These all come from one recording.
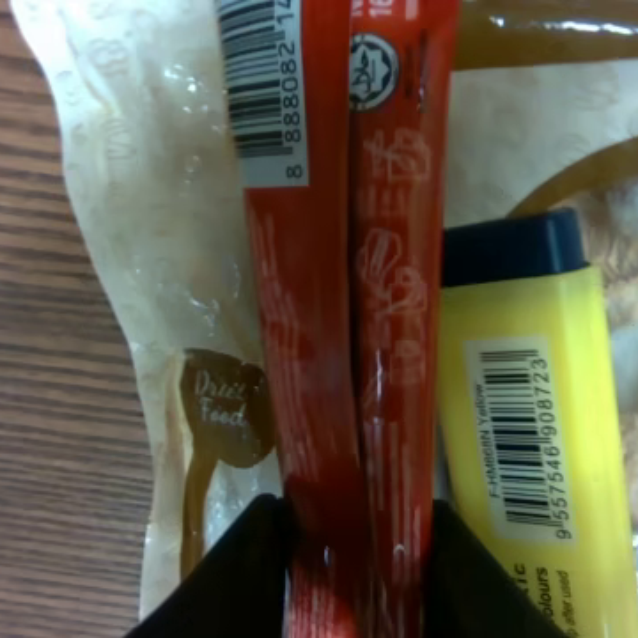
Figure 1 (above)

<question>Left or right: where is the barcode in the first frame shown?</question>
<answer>right</answer>
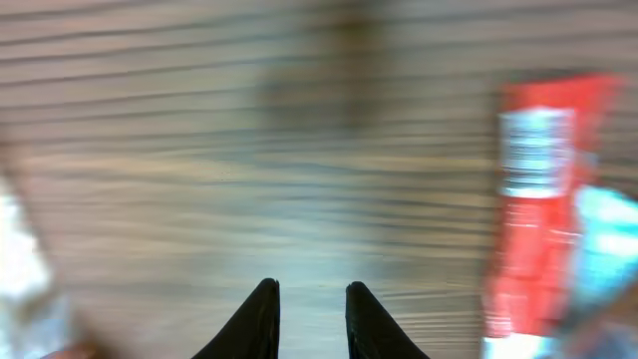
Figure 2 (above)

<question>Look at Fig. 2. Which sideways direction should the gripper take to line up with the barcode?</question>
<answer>right</answer>
